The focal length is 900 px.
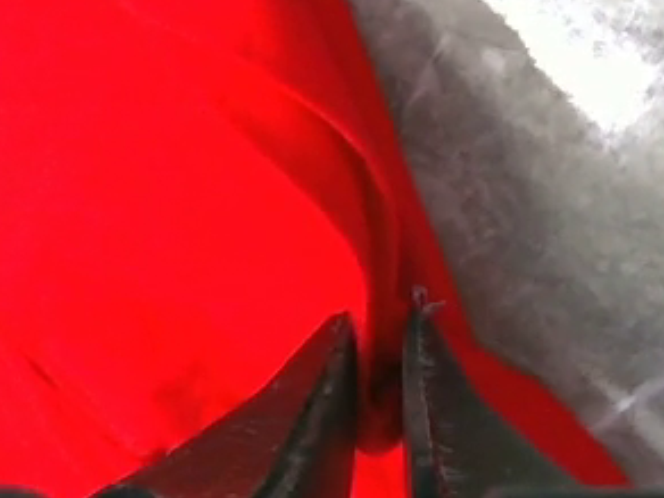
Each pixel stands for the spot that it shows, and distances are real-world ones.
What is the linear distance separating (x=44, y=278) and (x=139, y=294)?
34 millimetres

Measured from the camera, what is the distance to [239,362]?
7.57 inches

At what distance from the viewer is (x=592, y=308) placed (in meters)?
0.145

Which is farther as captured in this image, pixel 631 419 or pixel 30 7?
pixel 30 7

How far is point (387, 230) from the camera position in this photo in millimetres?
149

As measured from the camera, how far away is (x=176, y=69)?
173mm

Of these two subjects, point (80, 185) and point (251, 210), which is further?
point (80, 185)

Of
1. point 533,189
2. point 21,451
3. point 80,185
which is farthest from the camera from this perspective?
point 21,451

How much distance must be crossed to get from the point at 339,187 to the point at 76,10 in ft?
0.236

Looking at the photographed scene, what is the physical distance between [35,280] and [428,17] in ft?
0.425

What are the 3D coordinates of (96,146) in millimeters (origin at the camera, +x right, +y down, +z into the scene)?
(-50, -22, 196)

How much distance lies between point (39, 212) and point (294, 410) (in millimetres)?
134

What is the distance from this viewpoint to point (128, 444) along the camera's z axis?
0.738 ft

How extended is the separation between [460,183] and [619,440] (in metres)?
0.052

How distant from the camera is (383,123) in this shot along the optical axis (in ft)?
0.496

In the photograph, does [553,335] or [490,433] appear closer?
[490,433]

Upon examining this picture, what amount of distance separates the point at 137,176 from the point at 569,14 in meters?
0.099

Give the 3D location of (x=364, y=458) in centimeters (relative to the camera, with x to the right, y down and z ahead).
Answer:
(0.6, 3.9, 17.0)

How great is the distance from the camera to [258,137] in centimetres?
16.1

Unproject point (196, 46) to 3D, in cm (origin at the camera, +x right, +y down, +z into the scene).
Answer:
(-2.4, -3.6, 16.2)

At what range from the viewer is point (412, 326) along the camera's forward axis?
5.58 inches

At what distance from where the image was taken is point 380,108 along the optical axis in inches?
5.96

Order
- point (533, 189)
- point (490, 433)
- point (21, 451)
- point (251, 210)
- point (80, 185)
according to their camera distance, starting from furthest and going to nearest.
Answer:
point (21, 451) → point (80, 185) → point (251, 210) → point (533, 189) → point (490, 433)
